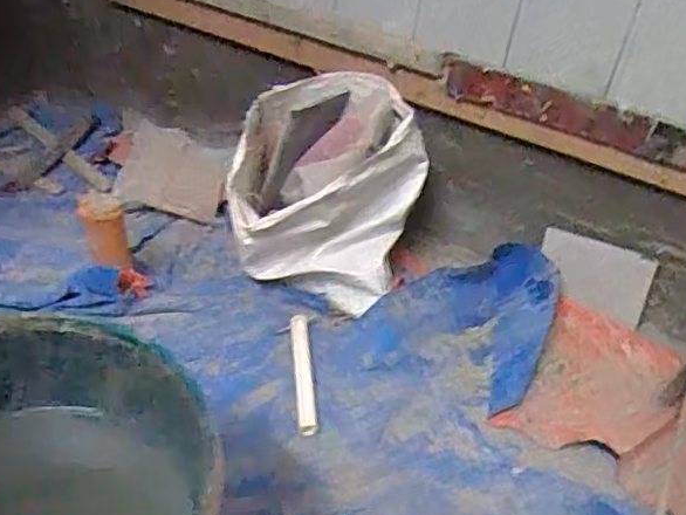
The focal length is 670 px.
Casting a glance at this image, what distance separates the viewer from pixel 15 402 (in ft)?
2.072

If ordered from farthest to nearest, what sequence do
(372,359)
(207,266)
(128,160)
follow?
1. (128,160)
2. (207,266)
3. (372,359)

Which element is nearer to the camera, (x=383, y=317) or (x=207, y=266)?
(x=383, y=317)

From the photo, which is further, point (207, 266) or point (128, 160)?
point (128, 160)

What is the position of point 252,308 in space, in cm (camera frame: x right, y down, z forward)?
(-14.3, 8.1, 105.1)

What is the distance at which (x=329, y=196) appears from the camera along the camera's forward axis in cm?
91.9

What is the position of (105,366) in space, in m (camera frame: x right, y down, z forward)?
(-0.216, 0.100, 0.604)

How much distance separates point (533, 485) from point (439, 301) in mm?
332

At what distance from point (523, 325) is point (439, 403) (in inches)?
8.48

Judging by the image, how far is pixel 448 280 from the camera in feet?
3.704

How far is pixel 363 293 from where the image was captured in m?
1.047

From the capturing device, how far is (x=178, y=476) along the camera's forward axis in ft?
2.262

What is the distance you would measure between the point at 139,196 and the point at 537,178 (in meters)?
0.680

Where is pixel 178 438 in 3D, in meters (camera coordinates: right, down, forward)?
(-0.165, 0.181, 0.663)

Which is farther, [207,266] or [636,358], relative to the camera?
[207,266]

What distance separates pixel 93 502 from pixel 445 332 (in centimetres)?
56.6

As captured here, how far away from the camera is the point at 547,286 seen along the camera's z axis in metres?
1.083

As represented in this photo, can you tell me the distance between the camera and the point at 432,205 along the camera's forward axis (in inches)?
45.25

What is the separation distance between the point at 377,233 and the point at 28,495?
591 mm

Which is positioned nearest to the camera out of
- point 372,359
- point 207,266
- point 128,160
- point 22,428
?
point 22,428

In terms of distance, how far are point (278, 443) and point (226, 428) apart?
7.3 cm

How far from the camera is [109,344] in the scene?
1.953 feet

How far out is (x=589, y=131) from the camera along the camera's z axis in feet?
3.052
